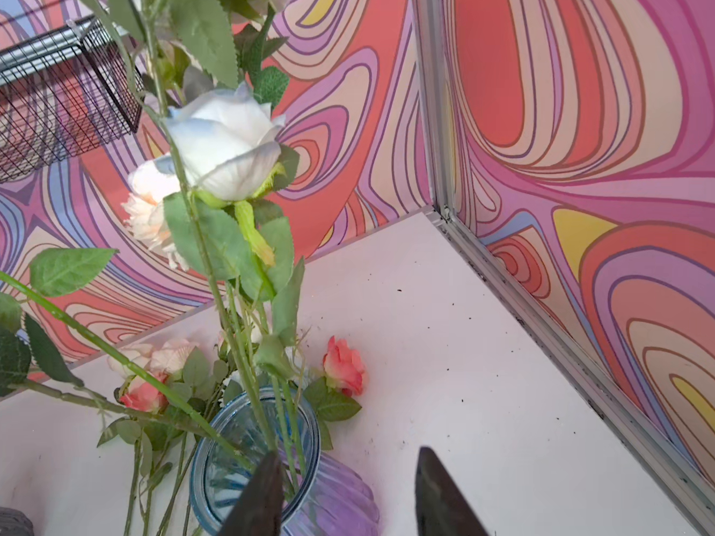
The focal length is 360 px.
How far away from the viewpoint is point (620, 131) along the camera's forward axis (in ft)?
1.095

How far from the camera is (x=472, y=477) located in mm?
415

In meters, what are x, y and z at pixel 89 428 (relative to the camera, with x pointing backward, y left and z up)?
(-0.583, 0.448, -0.250)

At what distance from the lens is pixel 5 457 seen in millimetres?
585

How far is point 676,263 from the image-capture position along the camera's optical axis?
13.15 inches

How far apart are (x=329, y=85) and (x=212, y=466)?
1.768 feet

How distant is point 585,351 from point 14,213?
0.896 m

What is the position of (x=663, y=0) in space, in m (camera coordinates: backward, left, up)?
(-0.262, -0.216, 0.177)

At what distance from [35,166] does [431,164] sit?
67.3 centimetres

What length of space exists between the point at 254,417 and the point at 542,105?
42.7 centimetres

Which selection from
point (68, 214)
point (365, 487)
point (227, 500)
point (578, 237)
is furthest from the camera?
point (68, 214)

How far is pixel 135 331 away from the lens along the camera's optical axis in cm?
73.7

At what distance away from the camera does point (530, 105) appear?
0.432 m

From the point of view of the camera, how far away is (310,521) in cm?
29.3

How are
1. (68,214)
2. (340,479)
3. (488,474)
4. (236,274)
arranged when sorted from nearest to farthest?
(236,274) → (340,479) → (488,474) → (68,214)

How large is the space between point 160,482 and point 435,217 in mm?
636

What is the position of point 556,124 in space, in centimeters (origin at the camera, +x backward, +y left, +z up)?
(-40.5, -21.8, 14.8)

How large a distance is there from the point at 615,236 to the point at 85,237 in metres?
0.776

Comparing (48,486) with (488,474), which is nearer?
(488,474)

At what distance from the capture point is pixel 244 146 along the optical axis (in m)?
0.171

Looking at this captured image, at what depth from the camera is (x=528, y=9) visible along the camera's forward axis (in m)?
0.378

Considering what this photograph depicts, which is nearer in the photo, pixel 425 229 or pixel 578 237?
pixel 578 237

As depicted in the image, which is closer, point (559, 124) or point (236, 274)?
point (236, 274)
